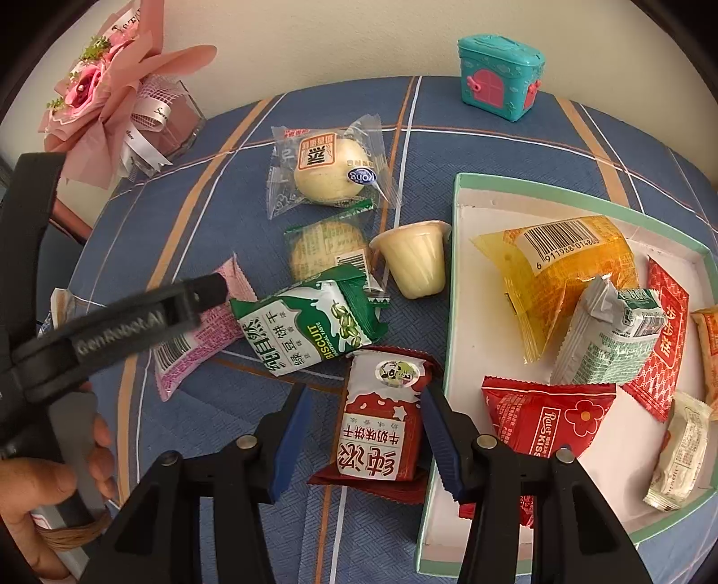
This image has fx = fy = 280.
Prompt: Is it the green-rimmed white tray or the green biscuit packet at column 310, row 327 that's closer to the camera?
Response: The green biscuit packet

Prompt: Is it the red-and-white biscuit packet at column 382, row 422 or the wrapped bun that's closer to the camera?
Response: The red-and-white biscuit packet

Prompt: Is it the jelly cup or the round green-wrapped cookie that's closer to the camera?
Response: The jelly cup

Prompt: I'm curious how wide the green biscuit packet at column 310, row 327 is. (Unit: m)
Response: 0.042 m

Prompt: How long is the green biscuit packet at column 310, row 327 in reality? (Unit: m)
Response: 0.071 m

